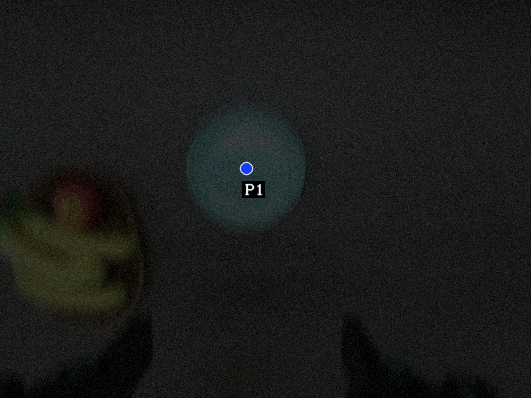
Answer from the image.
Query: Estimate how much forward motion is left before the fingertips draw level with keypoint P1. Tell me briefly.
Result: About 15.6 inches, forward only.
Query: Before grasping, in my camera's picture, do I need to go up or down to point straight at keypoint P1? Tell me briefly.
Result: Up, in its own frame.
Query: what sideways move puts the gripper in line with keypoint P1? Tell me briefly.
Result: Approximately 1.1 inches to the left.
